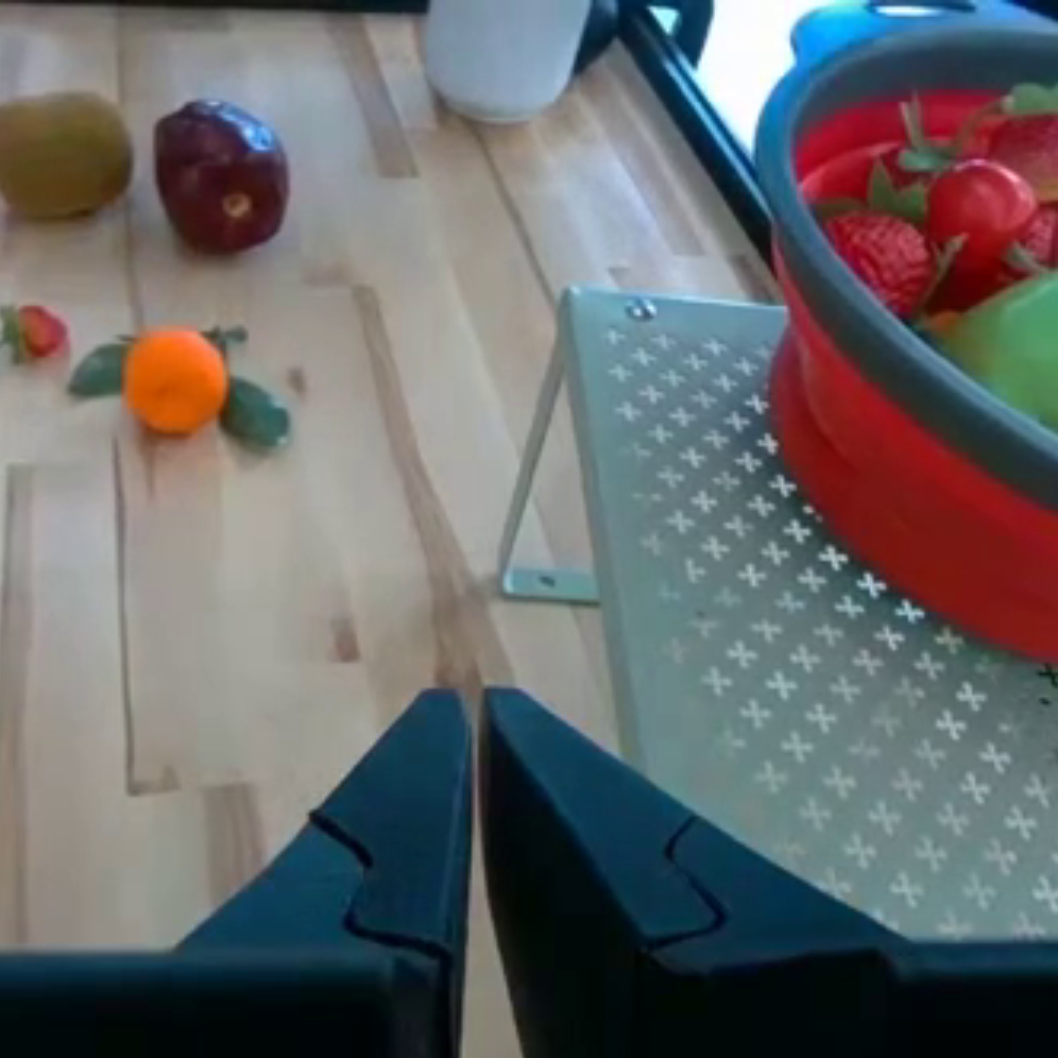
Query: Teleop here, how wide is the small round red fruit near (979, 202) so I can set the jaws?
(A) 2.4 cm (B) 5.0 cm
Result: A
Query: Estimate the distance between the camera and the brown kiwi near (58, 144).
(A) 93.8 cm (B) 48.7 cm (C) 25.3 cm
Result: B
